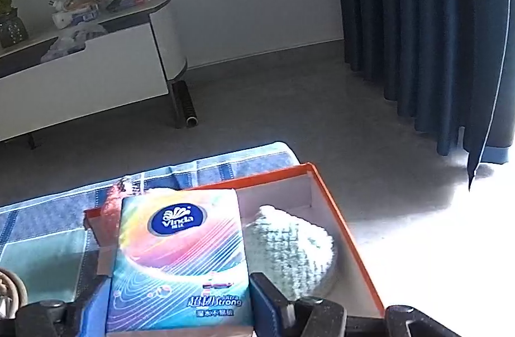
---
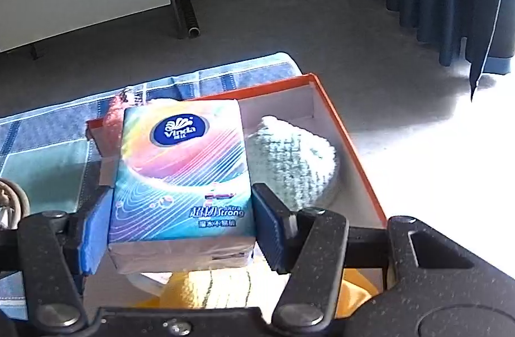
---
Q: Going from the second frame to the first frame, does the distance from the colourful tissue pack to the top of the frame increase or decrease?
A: increase
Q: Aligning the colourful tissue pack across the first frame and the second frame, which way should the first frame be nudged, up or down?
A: up
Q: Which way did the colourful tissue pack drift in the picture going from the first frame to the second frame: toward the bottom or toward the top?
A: toward the top
